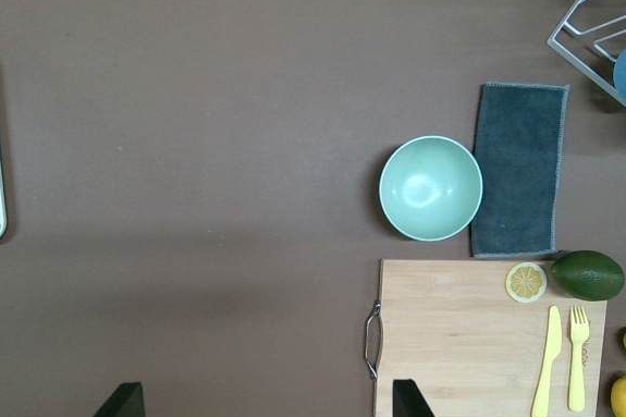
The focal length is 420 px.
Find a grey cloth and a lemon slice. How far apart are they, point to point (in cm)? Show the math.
Grey cloth: pixel (518, 142), depth ~ 57.9 cm
Lemon slice: pixel (526, 280), depth ~ 58.9 cm
Difference across the image ~ 19.3 cm
Depth difference = 58.9 - 57.9 = 1.0 cm
Straight-line distance = sqrt(difference across the image**2 + depth difference**2) = sqrt(19.3**2 + 1.0**2) = 19.3 cm
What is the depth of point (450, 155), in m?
0.549
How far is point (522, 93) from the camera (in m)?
0.572
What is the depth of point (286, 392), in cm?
60.8
